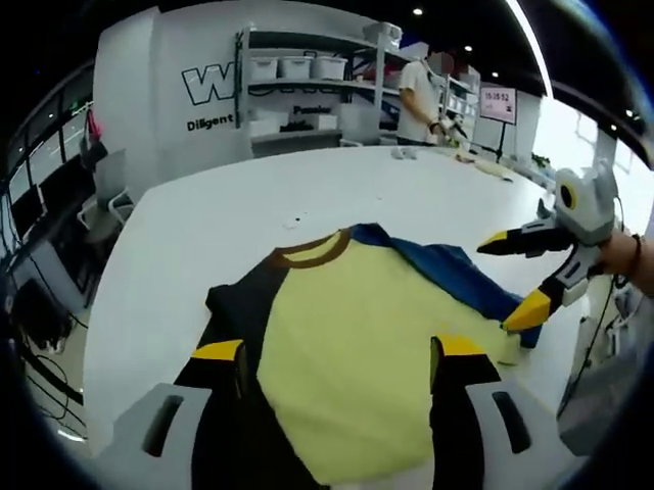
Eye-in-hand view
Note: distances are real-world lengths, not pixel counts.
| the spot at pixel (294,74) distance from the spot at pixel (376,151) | 55 inches |
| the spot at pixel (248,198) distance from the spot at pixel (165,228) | 9 inches |
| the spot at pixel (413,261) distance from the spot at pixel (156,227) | 23 inches |
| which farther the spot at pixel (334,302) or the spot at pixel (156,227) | the spot at pixel (156,227) |
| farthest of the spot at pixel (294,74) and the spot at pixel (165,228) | the spot at pixel (294,74) |
